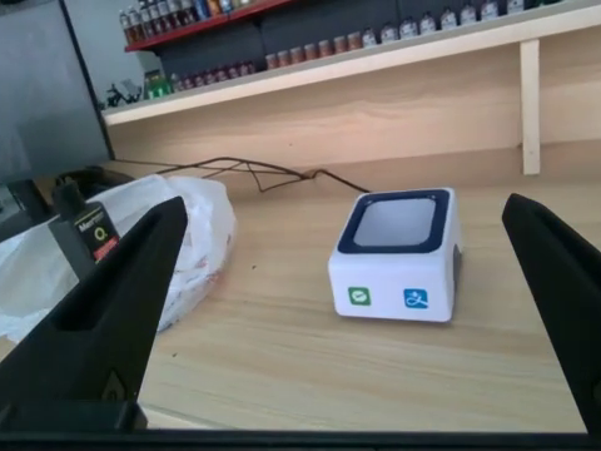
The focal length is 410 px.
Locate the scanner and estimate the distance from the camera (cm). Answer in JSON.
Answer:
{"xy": [402, 257], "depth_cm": 32.1}

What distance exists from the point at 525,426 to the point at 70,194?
1.712 ft

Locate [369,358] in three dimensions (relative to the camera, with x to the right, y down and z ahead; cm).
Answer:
(5.4, 10.4, 31.8)

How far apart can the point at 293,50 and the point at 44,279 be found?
1812 millimetres

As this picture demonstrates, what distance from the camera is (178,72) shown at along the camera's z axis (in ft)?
8.119

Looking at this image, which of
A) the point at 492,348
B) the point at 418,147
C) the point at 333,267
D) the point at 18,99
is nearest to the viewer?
the point at 492,348

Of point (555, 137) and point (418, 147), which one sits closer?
point (555, 137)

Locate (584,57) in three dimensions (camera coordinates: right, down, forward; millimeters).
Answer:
(351, -208, 492)

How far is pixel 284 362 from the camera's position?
34.3 cm

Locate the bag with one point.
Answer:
[205,232]

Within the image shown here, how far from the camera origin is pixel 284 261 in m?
0.481

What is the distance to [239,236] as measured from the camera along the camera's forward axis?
1.905ft

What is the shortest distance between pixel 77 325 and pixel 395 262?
10.55 inches

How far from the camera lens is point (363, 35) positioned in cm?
192.4

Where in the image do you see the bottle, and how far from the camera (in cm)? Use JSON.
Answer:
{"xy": [88, 232], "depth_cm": 52.5}

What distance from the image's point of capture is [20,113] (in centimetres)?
78.6

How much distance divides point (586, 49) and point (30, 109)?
89.7cm

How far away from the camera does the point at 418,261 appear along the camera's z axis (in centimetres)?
31.1

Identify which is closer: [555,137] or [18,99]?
[555,137]

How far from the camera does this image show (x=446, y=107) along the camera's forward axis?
0.609m
